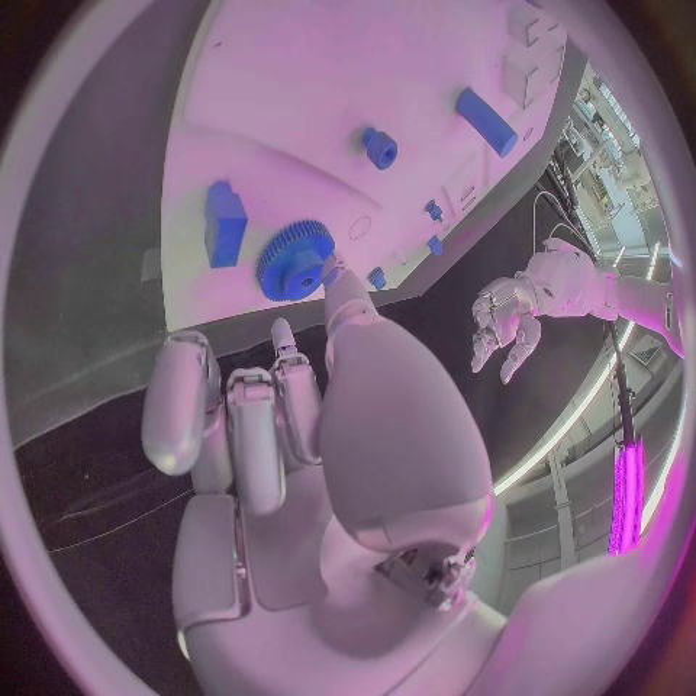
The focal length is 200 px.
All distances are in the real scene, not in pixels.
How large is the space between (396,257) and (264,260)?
0.703 feet

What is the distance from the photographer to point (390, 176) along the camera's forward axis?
0.12 meters

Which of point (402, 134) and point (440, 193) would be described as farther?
point (440, 193)

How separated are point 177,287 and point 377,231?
0.18m

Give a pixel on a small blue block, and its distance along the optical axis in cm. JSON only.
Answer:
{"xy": [225, 221], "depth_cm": 6.0}

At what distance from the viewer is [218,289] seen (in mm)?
121

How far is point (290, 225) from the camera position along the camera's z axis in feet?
0.38

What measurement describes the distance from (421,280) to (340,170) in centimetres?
48.7

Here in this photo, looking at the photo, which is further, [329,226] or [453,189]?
[453,189]

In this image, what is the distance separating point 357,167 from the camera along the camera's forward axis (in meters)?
0.10

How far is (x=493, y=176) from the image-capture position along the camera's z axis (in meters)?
0.19

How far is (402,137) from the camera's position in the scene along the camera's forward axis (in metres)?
0.10

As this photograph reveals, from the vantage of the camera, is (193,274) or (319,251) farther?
(319,251)

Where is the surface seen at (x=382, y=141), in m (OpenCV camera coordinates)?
(0.020, -0.079, 0.073)

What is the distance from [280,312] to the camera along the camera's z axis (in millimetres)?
211

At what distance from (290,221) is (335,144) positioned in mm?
48

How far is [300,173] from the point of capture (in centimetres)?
8.9

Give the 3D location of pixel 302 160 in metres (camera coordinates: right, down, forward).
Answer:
(-0.020, -0.078, 0.082)
